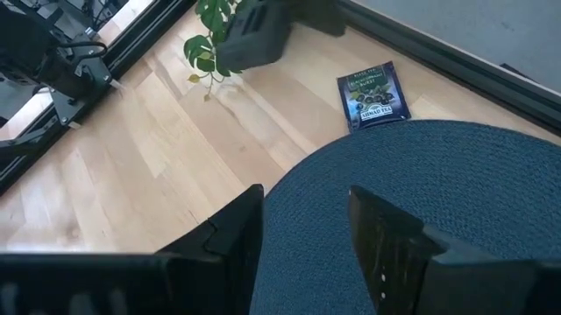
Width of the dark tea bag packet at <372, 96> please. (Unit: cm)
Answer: approx. 6.3 cm
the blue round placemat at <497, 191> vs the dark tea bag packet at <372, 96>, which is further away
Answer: the dark tea bag packet
